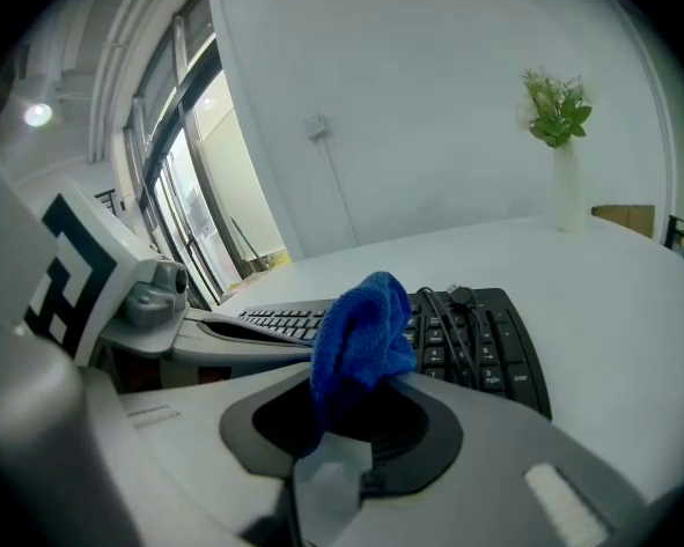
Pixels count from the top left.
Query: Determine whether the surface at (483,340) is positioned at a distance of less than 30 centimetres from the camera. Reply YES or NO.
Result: YES
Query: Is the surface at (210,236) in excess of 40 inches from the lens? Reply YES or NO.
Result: YES
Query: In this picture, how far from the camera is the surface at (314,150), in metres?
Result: 0.640 metres or so.
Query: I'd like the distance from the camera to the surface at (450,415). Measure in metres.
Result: 0.044 metres from the camera.
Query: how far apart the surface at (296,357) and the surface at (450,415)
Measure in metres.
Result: I get 0.087 metres.
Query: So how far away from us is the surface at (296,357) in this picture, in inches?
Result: 4.0 inches or so.
